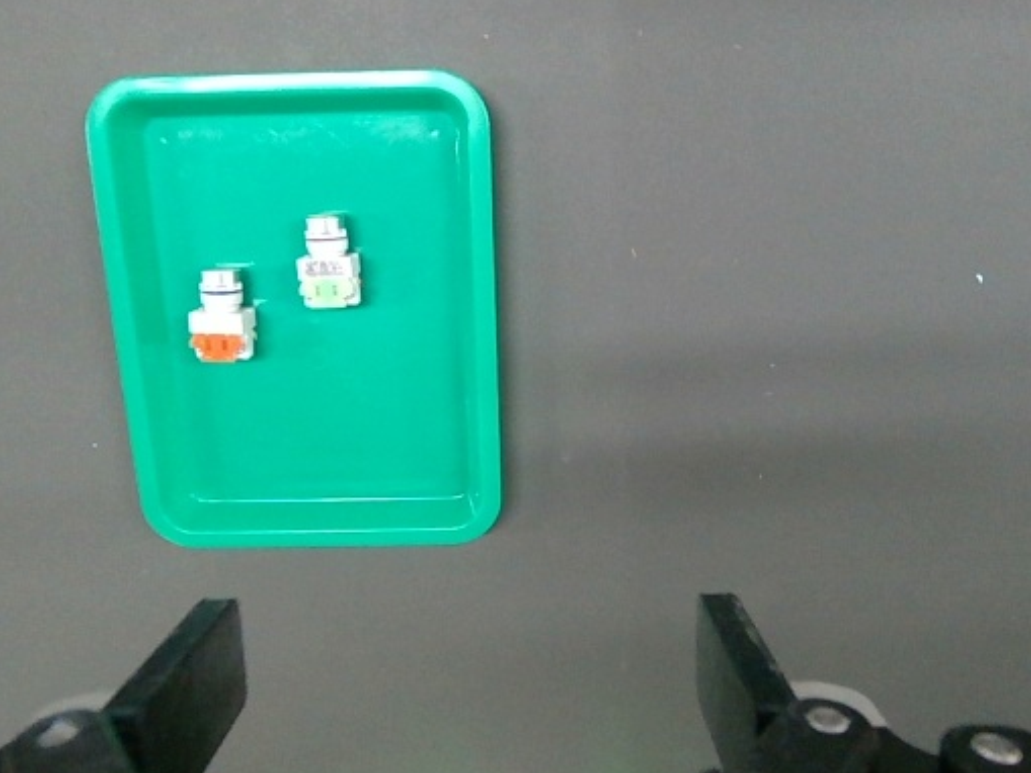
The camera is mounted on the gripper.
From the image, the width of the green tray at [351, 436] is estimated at 10.4 in.
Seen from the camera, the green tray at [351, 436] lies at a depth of 23.1 in.
